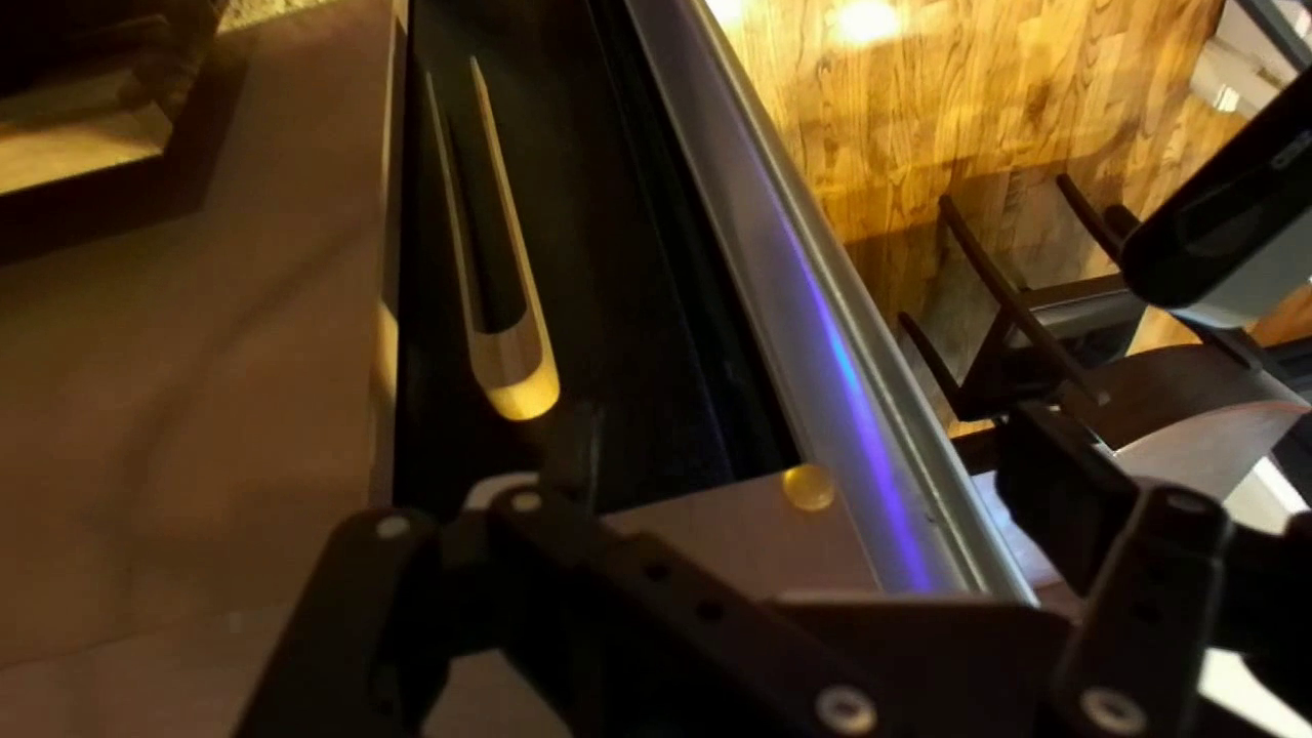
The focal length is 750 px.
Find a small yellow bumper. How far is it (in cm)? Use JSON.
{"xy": [808, 488], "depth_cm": 17.3}
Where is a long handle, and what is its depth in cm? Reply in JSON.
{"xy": [523, 379], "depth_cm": 24.5}
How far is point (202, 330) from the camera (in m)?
0.287
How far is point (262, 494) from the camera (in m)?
0.234
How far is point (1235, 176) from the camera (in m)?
0.195
